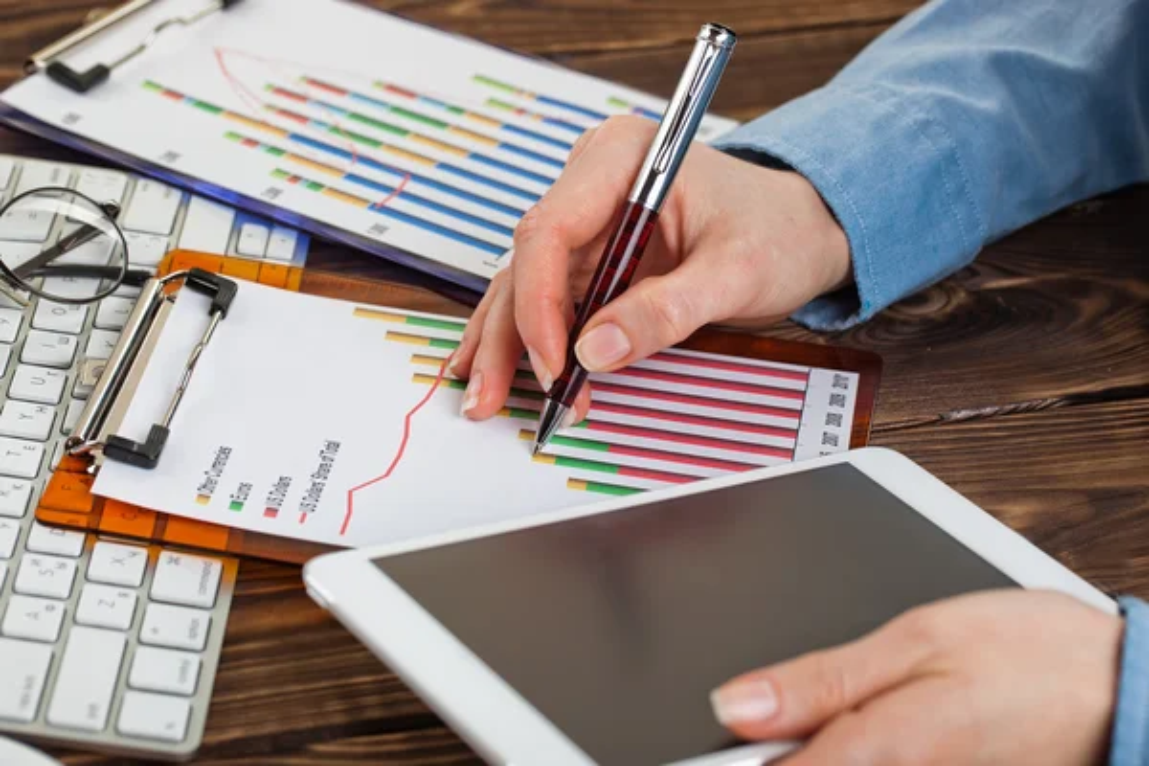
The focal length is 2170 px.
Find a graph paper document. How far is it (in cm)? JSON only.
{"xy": [408, 443], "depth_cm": 62.3}
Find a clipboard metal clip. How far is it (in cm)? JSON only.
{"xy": [133, 370], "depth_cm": 63.2}
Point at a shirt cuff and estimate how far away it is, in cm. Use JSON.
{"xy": [872, 190], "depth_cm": 69.5}
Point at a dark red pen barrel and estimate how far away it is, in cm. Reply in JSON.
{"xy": [606, 288], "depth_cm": 63.8}
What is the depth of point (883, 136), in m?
0.706
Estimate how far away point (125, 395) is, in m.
0.623
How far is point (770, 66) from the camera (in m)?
0.811
